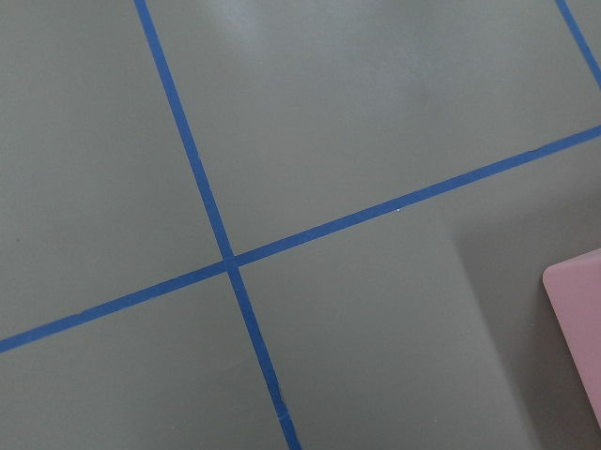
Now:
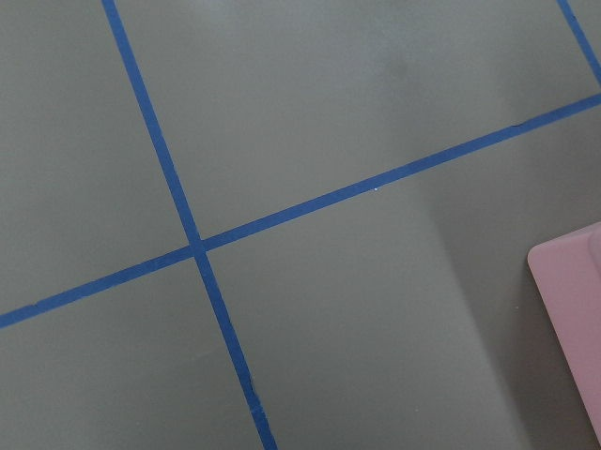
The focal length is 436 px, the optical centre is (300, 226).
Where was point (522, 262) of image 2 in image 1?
[537, 281]
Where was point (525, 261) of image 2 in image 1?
[540, 280]
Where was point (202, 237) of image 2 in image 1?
[235, 253]
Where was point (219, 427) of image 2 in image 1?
[248, 434]
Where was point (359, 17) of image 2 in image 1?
[383, 47]
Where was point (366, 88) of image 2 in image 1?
[390, 114]
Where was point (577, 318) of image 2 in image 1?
[591, 336]
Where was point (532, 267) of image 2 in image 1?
[547, 287]
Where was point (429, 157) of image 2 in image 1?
[449, 180]
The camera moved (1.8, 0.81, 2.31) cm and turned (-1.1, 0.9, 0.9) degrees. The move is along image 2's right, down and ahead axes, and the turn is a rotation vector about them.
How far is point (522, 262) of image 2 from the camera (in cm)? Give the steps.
In image 1: (537, 281)
Lens distortion: small
Without the rotation = (537, 281) rotated by (1.1, -0.9, -0.9) degrees = (528, 268)
Parallax in x = 528 - 522 = 6 px, too small to triangulate
Estimated depth ~ 38.1 cm
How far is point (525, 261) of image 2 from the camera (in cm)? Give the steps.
In image 1: (540, 280)
Lens distortion: small
Without the rotation = (540, 280) rotated by (1.1, -0.9, -0.9) degrees = (531, 267)
Parallax in x = 531 - 525 = 6 px, too small to triangulate
Estimated depth ~ 38.2 cm
